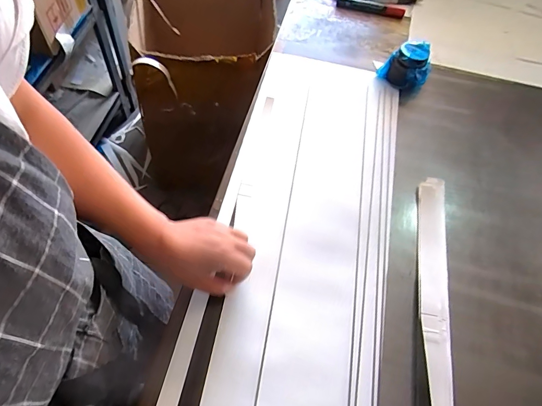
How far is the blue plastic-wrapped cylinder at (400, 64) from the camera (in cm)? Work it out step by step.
Edges: (376, 69), (430, 69)
Physical span ≈ 9.1 cm
Span in the image = 430 - 376 = 54 px
Focal length ≈ 370 px
Depth = focal length × physical span / span in the image = 370 × 9.1 / 54 = 62.4 cm
